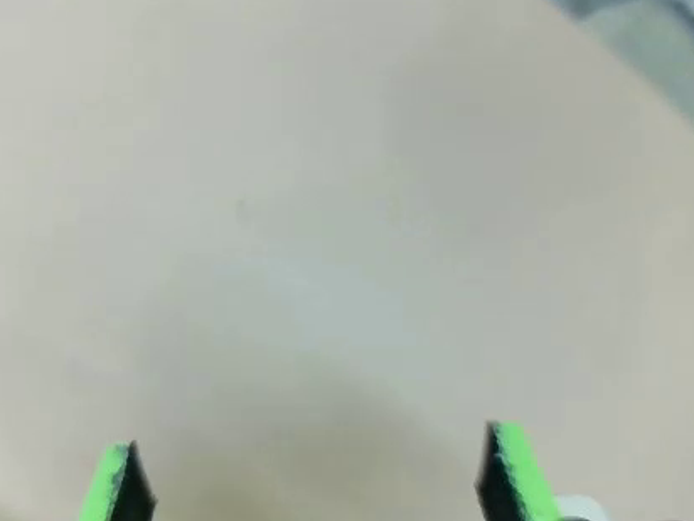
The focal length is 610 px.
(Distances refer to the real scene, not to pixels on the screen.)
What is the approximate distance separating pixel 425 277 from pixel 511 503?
17.2 centimetres

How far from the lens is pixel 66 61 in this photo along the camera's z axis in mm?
265

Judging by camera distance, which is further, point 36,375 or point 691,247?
point 691,247

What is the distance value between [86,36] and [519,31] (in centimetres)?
22.7

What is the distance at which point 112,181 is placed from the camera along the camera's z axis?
260mm

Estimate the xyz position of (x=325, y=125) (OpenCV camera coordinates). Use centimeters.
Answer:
(-0.9, -6.4, 28.4)

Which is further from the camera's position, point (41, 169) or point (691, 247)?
point (691, 247)

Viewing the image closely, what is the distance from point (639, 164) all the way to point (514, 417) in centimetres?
15.9

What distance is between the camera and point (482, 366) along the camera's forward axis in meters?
0.281

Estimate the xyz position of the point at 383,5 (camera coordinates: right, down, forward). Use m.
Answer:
(0.020, -0.133, 0.300)

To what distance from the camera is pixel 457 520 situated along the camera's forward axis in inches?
10.55

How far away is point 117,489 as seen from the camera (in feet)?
0.374

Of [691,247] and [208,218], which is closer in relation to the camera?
[208,218]

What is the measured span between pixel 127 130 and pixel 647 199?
275 mm

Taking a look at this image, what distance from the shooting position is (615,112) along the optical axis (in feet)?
1.049

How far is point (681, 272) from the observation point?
1.030 ft

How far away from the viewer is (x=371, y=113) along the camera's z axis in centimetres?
28.9

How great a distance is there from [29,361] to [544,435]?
245 mm

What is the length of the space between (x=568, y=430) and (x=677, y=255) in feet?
0.397

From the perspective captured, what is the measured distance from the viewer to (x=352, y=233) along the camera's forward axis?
27.8 centimetres

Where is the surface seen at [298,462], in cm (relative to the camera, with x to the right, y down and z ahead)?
(-2.0, 8.9, 25.8)
